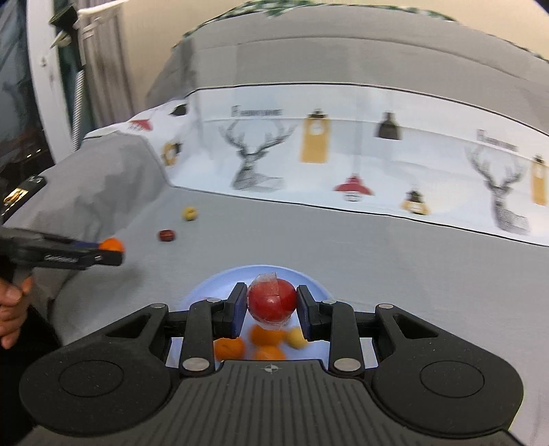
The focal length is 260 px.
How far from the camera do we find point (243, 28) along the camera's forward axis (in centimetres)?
52.4

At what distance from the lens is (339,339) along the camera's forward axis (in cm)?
7.0

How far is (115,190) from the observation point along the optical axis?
44.5cm

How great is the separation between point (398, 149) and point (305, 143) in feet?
0.71

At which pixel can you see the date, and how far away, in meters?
[167,235], 0.438 meters

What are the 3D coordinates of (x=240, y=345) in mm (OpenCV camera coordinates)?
(-36, 125, 259)

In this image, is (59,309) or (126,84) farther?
(126,84)

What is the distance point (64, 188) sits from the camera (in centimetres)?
34.5

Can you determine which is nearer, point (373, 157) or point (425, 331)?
point (425, 331)

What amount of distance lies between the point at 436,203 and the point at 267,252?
37.6cm

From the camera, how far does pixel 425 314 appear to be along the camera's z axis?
0.29 meters

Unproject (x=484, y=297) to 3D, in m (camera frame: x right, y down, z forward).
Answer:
(0.329, 0.104, 0.287)

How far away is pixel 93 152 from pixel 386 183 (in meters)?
0.63

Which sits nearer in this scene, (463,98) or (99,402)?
(99,402)

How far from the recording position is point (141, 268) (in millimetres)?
395

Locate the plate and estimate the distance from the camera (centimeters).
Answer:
(220,281), 34.5 centimeters

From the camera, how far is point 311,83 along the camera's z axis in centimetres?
53.3

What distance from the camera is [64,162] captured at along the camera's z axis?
1.239 feet

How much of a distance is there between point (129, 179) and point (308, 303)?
0.51 metres
